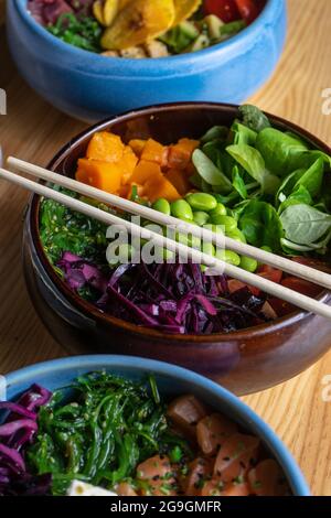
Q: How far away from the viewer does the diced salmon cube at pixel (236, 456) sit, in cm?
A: 55.0 cm.
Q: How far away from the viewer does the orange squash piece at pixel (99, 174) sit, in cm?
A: 68.0 cm.
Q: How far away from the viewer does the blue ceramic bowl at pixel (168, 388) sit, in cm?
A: 57.7 cm.
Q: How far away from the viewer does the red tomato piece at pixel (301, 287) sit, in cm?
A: 62.0 cm.
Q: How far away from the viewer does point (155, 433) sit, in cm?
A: 57.5 cm.
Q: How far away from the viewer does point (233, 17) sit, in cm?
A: 83.0 cm.
